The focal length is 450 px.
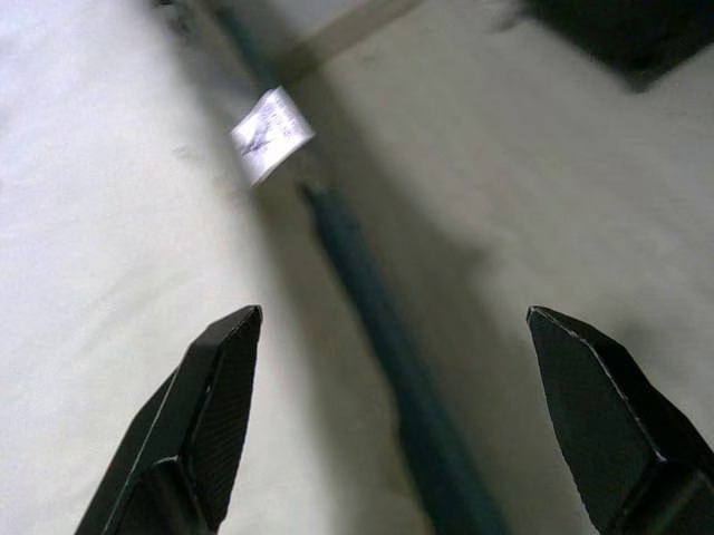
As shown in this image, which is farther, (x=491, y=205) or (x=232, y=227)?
(x=491, y=205)

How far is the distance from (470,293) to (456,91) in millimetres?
397

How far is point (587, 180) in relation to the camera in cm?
82.2

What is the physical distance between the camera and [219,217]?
206mm

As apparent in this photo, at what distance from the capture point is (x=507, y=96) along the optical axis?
86.7 cm

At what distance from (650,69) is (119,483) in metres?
1.056

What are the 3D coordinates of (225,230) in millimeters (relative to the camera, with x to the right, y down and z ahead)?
(-59, -13, 203)

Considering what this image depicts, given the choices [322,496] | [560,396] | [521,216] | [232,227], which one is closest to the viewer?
[560,396]

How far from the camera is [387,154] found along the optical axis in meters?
0.882

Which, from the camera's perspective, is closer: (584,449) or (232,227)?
(584,449)

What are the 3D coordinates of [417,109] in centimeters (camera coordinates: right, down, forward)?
(11.9, -29.7, 89.7)

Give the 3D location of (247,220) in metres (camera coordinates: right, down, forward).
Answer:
(-0.051, -0.018, 0.209)

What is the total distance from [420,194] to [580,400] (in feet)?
2.572

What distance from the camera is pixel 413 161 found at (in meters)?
0.868

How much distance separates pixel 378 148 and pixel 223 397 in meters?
0.845

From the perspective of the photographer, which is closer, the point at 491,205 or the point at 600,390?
the point at 600,390

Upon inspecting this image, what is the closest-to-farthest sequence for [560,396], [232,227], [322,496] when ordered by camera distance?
[560,396]
[322,496]
[232,227]

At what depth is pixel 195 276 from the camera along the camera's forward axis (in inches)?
7.63

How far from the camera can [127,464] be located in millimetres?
66

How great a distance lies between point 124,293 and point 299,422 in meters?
0.098

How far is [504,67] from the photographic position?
0.884 m

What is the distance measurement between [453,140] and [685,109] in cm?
42.4

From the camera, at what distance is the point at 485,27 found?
0.924 metres
